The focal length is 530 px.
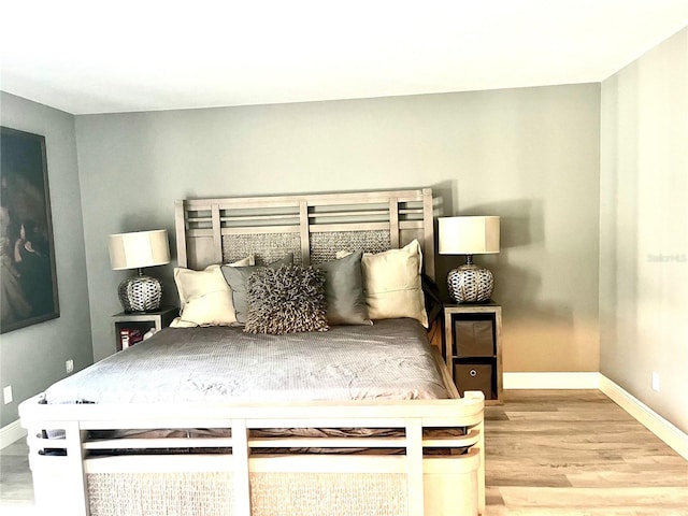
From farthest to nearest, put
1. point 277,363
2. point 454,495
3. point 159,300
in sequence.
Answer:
point 159,300 → point 277,363 → point 454,495

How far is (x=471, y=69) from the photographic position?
3475mm

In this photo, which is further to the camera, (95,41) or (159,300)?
(159,300)

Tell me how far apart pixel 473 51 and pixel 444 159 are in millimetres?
1095

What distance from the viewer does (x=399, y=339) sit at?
3.05 metres

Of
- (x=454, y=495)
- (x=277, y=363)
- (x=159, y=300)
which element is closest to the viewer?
(x=454, y=495)

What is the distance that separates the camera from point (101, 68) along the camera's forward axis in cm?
315

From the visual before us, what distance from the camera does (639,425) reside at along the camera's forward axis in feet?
11.0

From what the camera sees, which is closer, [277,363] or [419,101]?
[277,363]

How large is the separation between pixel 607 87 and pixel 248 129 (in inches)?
106

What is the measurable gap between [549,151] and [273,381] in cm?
283

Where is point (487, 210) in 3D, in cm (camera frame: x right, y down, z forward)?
(110, -37, 408)

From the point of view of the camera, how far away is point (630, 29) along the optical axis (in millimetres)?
2850

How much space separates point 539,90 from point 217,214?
8.61ft

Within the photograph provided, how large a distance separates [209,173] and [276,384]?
2.41m

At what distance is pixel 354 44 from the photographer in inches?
114

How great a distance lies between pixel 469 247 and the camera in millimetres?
3703

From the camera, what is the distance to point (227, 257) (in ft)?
13.8

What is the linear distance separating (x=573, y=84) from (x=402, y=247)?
176cm

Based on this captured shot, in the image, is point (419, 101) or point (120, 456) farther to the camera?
point (419, 101)

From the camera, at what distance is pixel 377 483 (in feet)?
7.11

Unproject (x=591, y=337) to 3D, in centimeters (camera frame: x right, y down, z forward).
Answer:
(190, 61, 409)

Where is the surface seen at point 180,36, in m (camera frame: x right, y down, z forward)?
(-0.83, -1.12, 2.68)
